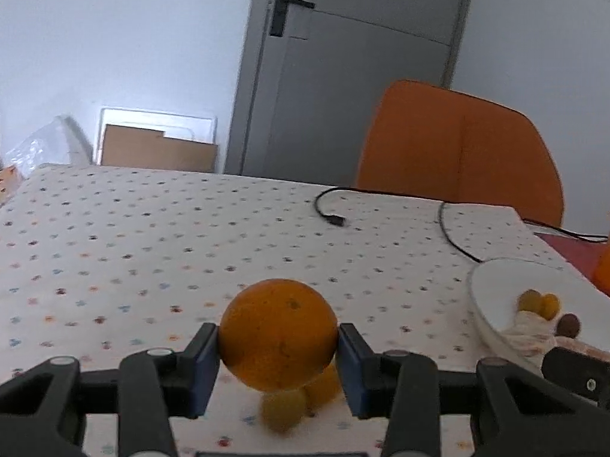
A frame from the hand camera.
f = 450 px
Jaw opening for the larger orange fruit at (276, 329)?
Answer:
3.7cm
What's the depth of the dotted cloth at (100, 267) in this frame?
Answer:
34.2cm
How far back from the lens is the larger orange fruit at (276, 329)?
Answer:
13.2cm
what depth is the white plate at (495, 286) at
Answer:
38.0cm
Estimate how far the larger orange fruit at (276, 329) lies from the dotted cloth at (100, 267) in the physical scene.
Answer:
25.6cm
